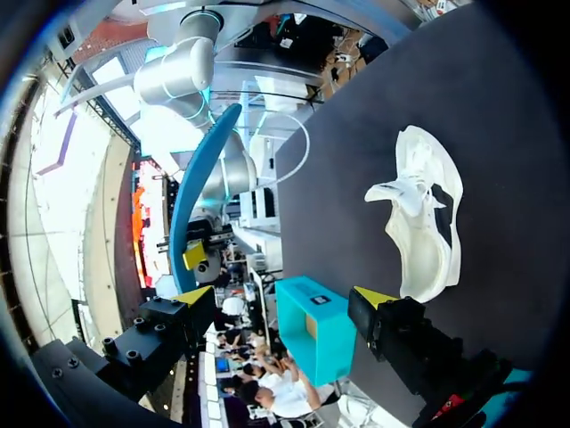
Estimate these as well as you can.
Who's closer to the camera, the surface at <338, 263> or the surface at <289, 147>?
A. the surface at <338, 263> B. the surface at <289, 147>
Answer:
A
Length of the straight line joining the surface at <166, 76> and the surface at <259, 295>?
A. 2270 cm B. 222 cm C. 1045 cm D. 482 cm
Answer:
B
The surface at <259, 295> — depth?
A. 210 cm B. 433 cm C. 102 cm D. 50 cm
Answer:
A
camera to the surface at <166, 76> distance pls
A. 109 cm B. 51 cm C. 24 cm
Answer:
C
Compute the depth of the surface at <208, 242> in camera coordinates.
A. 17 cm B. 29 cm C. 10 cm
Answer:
B
